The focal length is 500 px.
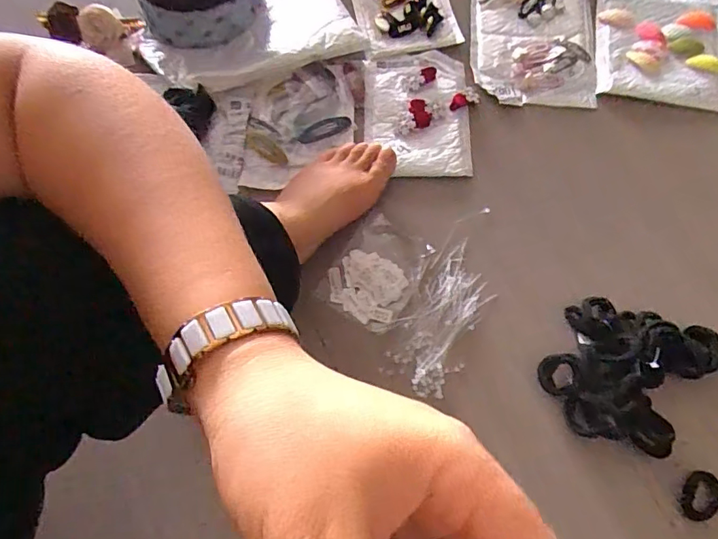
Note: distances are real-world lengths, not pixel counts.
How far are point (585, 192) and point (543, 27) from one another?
0.773 feet

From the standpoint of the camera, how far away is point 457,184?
1.886 ft

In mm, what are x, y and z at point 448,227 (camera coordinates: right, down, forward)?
(98, -46, 553)

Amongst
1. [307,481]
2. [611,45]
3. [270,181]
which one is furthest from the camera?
[611,45]

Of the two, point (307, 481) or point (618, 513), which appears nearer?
point (307, 481)

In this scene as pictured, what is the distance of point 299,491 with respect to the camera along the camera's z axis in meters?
0.13

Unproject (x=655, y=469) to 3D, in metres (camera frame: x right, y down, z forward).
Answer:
(0.271, 0.183, 0.460)

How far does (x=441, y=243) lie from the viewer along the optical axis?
0.55m

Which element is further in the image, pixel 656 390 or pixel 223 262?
pixel 656 390

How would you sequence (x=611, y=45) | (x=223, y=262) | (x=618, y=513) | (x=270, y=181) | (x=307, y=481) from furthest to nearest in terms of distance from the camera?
1. (x=611, y=45)
2. (x=270, y=181)
3. (x=618, y=513)
4. (x=223, y=262)
5. (x=307, y=481)

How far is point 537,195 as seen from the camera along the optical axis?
57.5cm

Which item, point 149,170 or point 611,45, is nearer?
point 149,170

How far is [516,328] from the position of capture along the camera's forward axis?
512mm

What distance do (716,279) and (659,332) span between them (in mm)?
130

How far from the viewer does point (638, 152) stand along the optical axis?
593mm

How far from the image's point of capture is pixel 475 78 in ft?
2.03

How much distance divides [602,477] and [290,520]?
1.409ft

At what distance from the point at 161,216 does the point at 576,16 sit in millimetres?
667

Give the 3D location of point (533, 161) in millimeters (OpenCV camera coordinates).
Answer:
(204, -126, 588)

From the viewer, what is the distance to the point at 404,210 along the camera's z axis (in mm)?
553

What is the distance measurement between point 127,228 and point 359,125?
0.45m

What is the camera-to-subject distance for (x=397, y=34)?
642 mm

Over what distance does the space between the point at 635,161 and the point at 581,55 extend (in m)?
0.15
